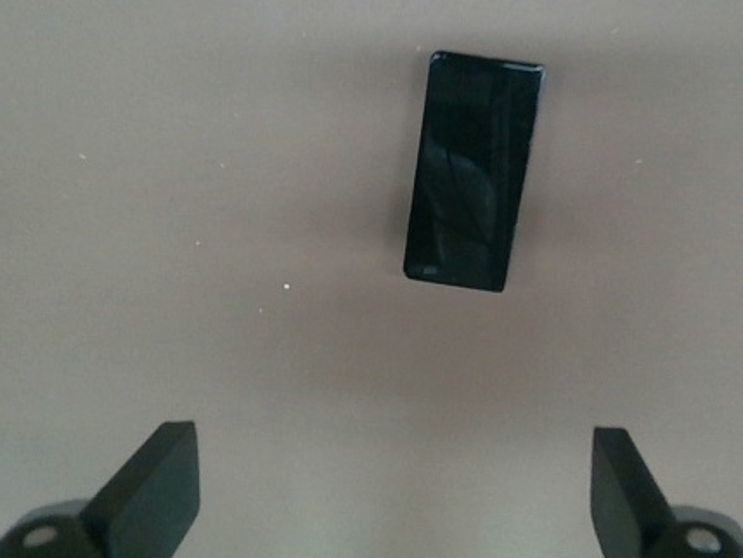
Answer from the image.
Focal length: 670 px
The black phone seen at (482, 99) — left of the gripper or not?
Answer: No
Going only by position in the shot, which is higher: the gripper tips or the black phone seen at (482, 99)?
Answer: The black phone seen at (482, 99)
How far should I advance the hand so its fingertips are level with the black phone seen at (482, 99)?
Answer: 27.3 cm
